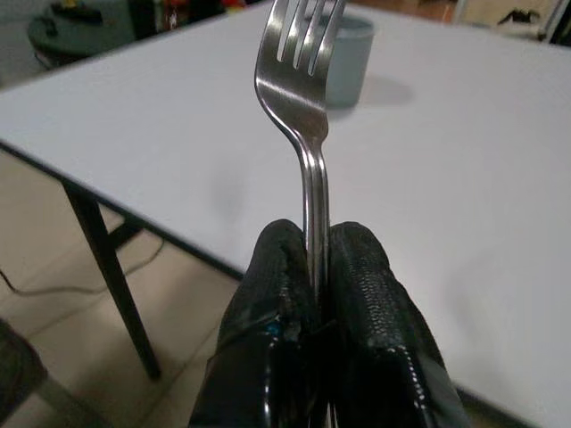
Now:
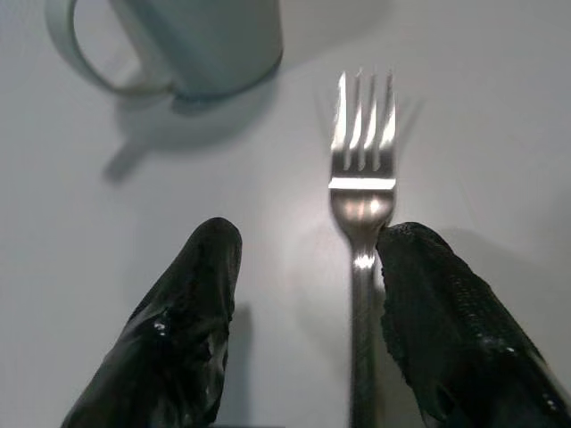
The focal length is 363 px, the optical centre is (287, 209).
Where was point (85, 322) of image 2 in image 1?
[253, 143]
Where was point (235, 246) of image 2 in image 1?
on the gripper
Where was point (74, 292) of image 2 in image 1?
[249, 136]
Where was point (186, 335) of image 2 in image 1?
on the gripper
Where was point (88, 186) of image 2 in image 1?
[256, 112]
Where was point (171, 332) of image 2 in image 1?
on the gripper
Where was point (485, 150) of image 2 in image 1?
[417, 134]
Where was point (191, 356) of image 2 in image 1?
on the gripper
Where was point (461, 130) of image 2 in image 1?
[410, 127]
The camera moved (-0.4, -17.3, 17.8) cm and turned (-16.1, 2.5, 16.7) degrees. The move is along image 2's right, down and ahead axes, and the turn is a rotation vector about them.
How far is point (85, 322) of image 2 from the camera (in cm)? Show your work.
Match in image 1: (253, 143)
Lens distortion: small
Without the rotation = (253, 143) rotated by (16.1, -2.5, -16.7) degrees = (198, 46)
Parallax in y = 46 - 322 = -276 px
Pixels from centre = 46 - 209 = -163 px
Depth = (focal length · move down - pixels from centre · move ahead) / parallax = (363 · (-17.3) - (-163) · 17.8) / (-276) = (-6279.9 - (-2901.4)) / (-276) = -3378.5 / (-276) = 12.2 cm
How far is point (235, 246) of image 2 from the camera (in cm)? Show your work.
Match in image 1: it moves with the camera, so can't triangulate
Depth by eye ≈ 10.4 cm
